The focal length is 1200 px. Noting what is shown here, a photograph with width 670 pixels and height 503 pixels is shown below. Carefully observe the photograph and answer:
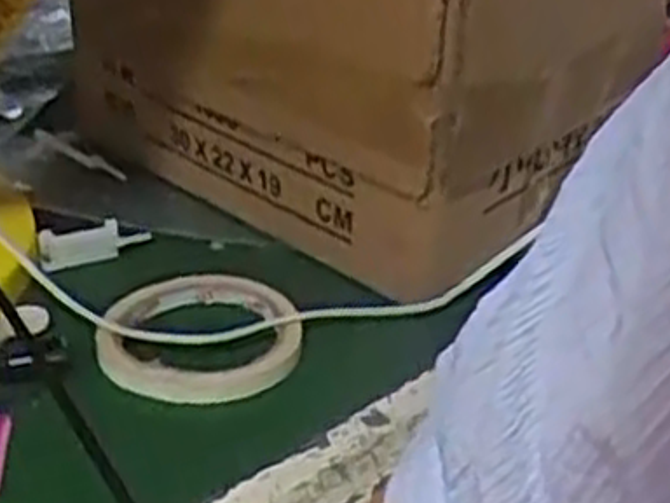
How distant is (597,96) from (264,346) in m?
0.245

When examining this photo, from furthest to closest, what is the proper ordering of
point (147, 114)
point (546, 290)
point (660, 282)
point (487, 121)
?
point (147, 114)
point (487, 121)
point (546, 290)
point (660, 282)

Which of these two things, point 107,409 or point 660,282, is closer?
point 660,282

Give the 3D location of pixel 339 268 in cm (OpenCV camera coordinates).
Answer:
(0.3, 0.9, 66.6)

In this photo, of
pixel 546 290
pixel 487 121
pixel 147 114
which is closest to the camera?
pixel 546 290

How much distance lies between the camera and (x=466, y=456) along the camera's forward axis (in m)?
0.331

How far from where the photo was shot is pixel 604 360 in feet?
0.942

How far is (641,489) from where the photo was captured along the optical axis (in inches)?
10.75

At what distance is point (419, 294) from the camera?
637 millimetres

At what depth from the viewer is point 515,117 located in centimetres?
61.6

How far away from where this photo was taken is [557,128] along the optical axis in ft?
2.145

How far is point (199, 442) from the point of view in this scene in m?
0.577

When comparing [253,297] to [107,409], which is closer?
[107,409]

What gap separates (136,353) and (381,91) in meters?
0.187

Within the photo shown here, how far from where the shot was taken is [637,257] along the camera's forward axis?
27.8cm

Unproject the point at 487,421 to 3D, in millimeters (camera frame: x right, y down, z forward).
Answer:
(41, 45, 320)

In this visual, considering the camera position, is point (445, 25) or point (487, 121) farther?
point (487, 121)

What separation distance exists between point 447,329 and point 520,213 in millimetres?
80

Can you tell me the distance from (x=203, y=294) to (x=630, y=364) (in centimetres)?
39.4

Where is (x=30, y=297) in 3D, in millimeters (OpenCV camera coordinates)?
(-160, 24, 639)

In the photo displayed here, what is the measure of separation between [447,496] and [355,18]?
328 millimetres

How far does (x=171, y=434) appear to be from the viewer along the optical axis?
0.572 metres

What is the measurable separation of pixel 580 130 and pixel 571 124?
1.5cm
